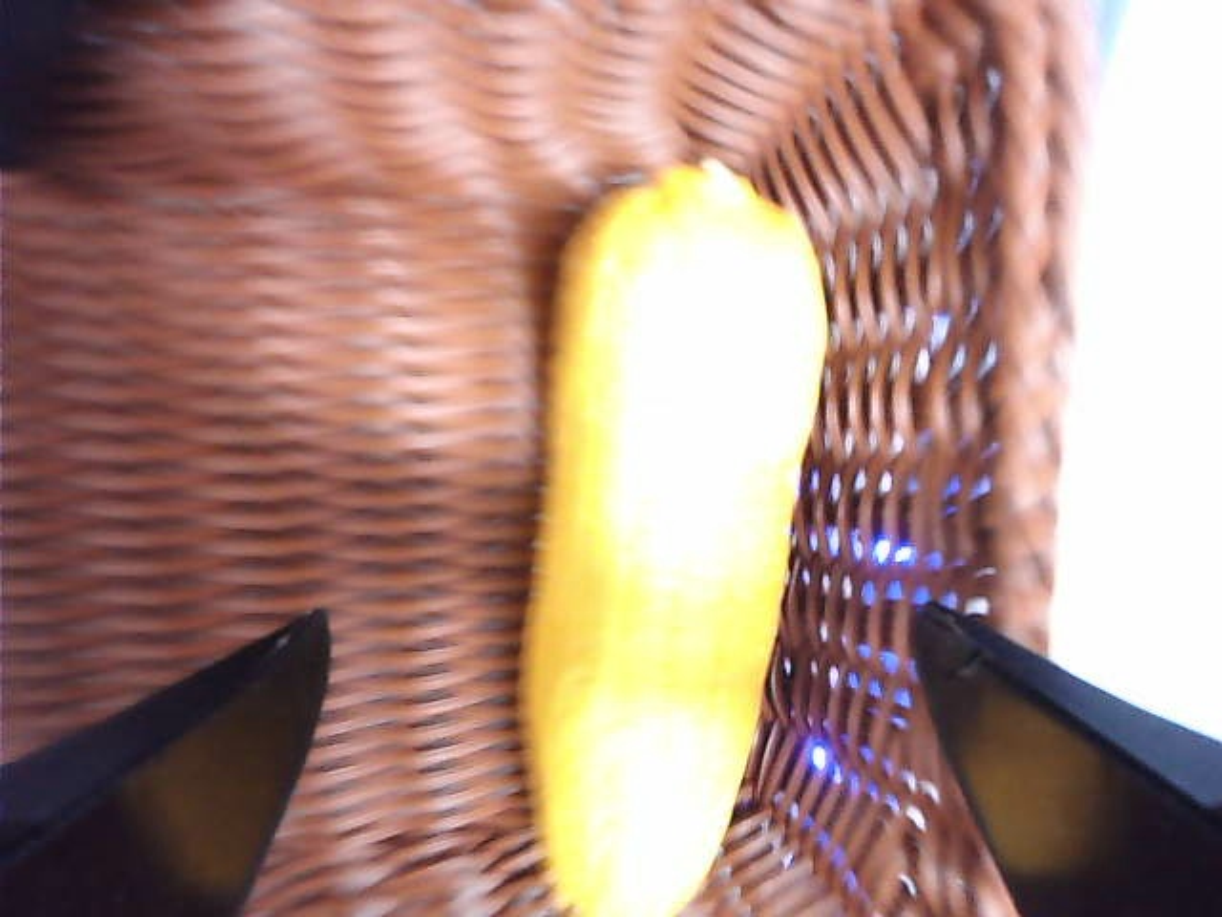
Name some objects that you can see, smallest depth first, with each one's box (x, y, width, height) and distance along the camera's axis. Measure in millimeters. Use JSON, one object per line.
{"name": "yellow squash", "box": [523, 162, 304, 755], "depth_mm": 180}
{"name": "brown wicker basket", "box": [2, 0, 1086, 917], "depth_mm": 190}

